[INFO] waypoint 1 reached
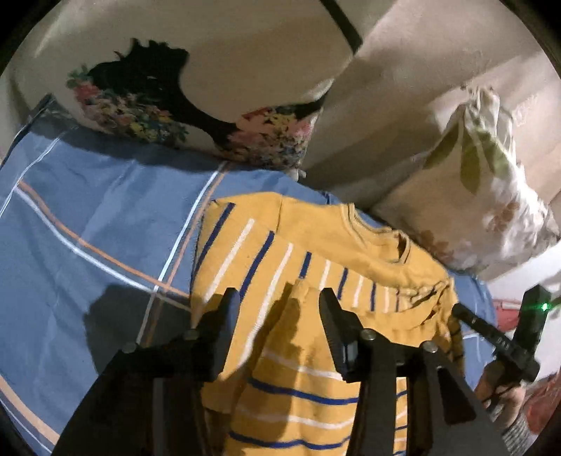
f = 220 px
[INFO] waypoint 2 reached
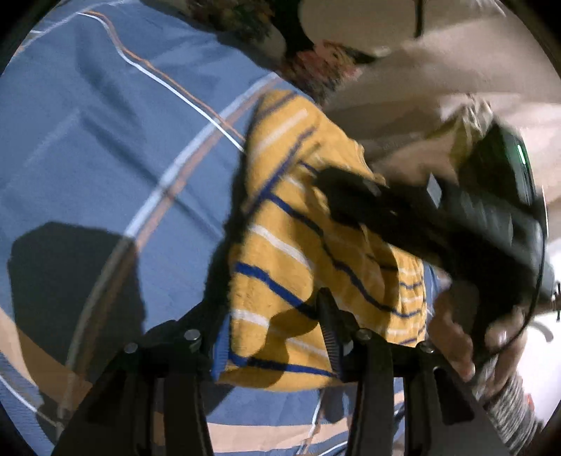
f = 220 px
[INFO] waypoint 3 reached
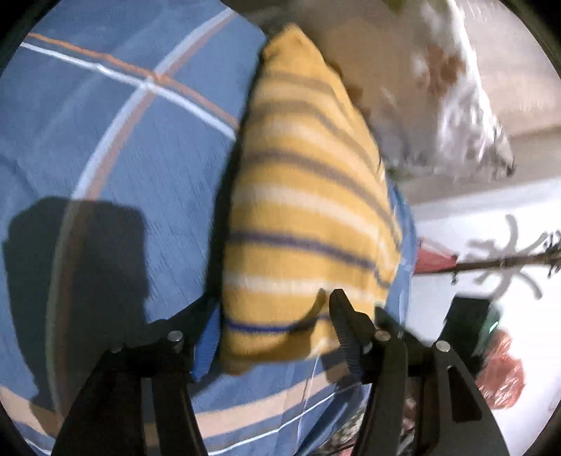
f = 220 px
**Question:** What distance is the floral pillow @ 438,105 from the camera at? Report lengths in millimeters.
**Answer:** 189

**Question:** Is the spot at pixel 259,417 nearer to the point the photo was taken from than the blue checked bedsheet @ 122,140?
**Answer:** No

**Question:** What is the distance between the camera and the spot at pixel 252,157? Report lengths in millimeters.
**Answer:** 111

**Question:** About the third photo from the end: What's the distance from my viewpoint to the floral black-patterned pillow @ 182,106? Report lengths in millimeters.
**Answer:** 135

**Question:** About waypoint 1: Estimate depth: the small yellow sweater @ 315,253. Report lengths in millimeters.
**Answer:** 201

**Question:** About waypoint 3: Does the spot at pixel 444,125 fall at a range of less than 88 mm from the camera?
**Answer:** No

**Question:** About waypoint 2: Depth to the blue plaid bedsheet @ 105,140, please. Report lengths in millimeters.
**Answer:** 83

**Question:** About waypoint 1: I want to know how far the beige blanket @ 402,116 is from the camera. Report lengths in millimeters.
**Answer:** 188

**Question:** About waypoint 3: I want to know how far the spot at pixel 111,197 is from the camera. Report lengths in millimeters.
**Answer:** 73

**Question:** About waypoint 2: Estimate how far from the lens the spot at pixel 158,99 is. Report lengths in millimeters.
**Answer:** 108

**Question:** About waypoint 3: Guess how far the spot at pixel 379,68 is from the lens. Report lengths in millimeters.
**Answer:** 180

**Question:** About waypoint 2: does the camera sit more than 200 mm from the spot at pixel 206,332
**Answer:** No

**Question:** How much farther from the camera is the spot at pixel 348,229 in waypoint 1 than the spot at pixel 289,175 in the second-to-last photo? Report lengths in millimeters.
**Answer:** 96

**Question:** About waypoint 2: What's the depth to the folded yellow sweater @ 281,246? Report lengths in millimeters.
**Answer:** 120

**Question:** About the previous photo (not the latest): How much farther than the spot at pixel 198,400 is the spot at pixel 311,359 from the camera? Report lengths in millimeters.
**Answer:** 71

